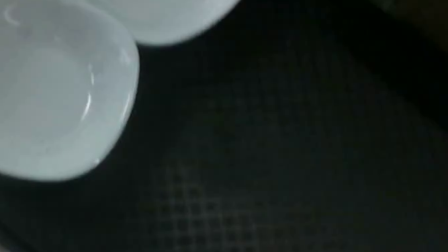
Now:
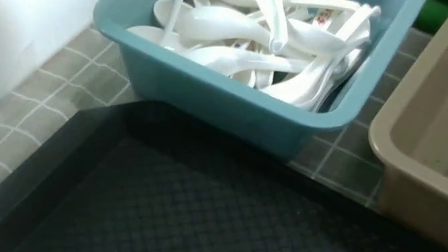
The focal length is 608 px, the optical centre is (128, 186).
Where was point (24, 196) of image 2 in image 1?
out of view
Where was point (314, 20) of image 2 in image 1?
out of view
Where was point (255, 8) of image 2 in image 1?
out of view
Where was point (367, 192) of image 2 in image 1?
out of view
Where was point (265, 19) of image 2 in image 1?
out of view
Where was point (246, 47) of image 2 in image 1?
out of view
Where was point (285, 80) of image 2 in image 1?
out of view
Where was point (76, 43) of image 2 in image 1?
out of view
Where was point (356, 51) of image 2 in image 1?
out of view
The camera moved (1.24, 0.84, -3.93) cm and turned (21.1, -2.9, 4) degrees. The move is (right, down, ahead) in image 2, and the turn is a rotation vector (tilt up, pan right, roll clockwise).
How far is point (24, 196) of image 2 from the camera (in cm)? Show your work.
Match in image 1: out of view, so can't triangulate
Depth by eye ≈ 47.0 cm
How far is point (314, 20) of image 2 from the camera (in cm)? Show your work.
Match in image 1: out of view, so can't triangulate
Depth by eye ≈ 56.9 cm
